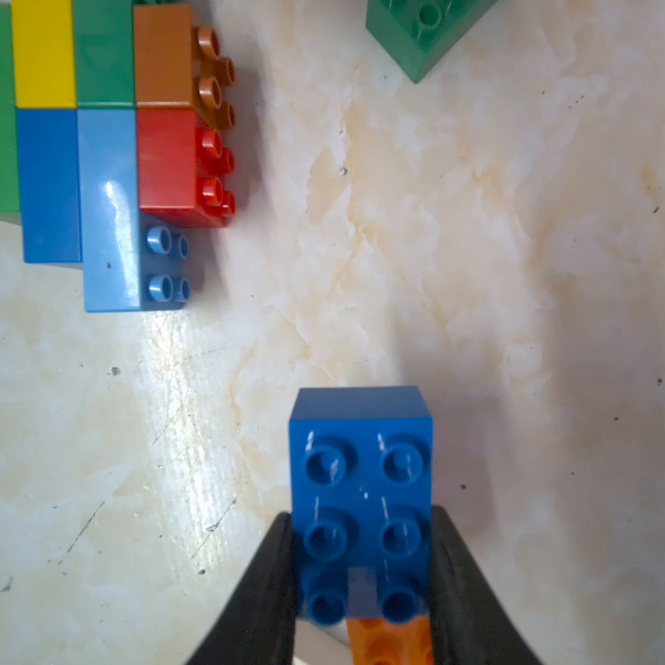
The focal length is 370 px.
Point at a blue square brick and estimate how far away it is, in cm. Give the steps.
Pixel: (362, 433)
Opposite edges: (292, 506), (431, 504)
Apparent size = sqrt((431 - 292)^2 + (506 - 504)^2) = 139 px
True size: about 3.2 cm
Distance from the camera = focal length * true size / apparent size = 370 * 3.2 / 139 = 8.5 cm
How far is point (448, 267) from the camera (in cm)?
16.4
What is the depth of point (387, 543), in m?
0.084
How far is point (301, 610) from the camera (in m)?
0.087
